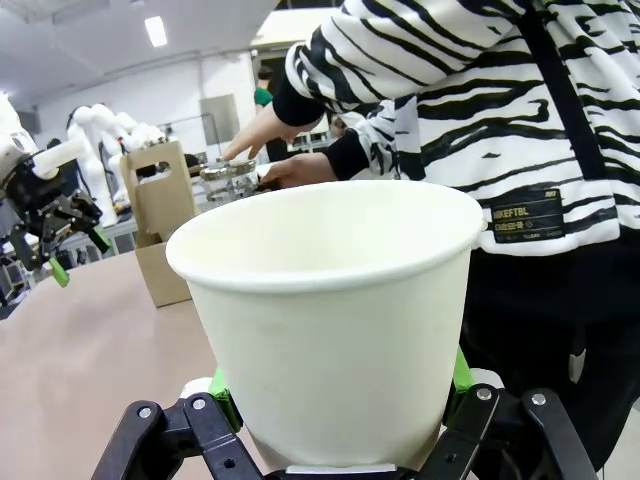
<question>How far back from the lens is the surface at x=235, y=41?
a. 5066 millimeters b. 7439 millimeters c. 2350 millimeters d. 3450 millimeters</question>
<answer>a</answer>
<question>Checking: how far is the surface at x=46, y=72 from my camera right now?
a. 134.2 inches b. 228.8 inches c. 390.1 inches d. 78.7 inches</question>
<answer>a</answer>
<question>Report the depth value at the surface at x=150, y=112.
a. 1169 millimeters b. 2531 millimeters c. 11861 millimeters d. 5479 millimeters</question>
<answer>d</answer>
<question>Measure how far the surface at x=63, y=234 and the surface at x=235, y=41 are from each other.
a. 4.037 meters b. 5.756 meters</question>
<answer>b</answer>
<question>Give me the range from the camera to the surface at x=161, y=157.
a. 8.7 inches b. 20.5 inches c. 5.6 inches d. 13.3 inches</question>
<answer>b</answer>
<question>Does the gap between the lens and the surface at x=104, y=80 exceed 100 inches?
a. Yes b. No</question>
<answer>a</answer>
